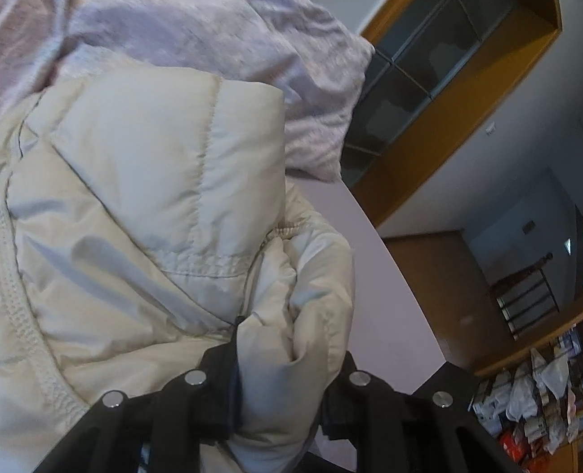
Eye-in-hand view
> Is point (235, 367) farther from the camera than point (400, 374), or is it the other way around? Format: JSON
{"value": "point (400, 374)"}
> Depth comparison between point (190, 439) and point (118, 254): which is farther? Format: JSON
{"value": "point (118, 254)"}
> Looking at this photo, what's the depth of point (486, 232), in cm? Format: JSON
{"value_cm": 323.9}
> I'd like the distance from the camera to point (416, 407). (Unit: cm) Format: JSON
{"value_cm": 6.8}
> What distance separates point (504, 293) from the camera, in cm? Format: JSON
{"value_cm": 293.0}
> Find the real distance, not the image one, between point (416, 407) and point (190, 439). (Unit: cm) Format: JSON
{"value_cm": 6.7}
